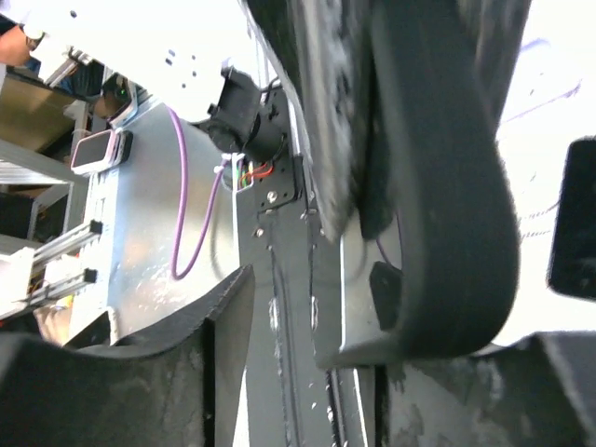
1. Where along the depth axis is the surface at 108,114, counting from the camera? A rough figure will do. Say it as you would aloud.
eight hundred fifty millimetres
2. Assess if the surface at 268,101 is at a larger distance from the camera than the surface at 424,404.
yes
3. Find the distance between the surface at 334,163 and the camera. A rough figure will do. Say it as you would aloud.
fifty-six millimetres
